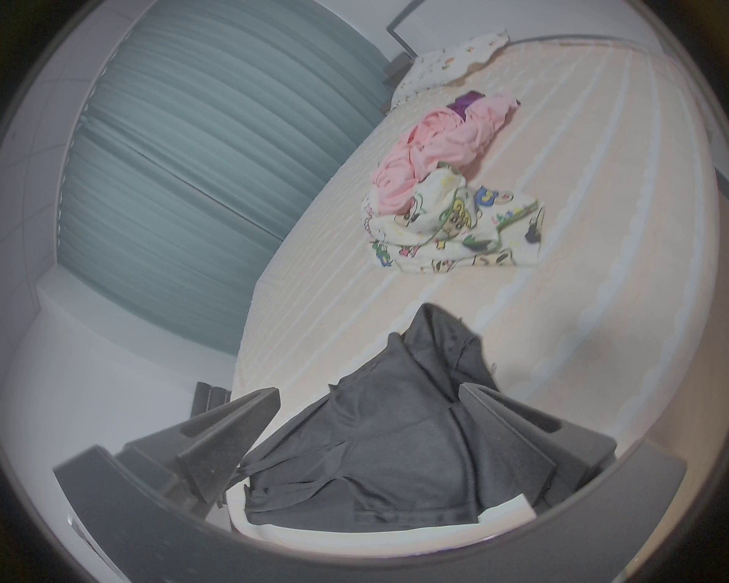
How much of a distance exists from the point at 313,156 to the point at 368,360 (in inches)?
60.83

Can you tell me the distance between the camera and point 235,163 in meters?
1.121

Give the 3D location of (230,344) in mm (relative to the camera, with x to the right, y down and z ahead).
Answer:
(-1573, 605, 2005)

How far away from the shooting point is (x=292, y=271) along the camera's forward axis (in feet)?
2.419

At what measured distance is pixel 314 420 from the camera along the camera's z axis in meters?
0.270

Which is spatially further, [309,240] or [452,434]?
[309,240]

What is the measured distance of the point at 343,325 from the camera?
341 millimetres

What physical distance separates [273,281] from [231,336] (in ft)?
5.234

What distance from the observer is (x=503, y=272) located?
17.9 centimetres

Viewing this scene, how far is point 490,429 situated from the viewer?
6.2 centimetres

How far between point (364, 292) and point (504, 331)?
0.741 feet

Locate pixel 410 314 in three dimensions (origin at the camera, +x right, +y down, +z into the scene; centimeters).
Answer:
(5.9, 2.8, 24.7)

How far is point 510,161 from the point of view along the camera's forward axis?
0.220 meters

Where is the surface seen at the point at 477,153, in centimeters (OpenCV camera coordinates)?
(18.3, -22.5, 25.0)

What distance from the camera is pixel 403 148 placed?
267 mm

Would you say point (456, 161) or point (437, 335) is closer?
point (437, 335)

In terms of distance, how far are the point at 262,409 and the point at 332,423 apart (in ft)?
0.678

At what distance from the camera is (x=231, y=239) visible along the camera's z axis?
1419 mm

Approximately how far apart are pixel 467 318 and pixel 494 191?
0.166 meters

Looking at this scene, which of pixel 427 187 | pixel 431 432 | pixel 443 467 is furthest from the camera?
pixel 427 187

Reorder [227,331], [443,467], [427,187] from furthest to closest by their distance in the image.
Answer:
1. [227,331]
2. [427,187]
3. [443,467]

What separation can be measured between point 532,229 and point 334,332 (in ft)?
1.076
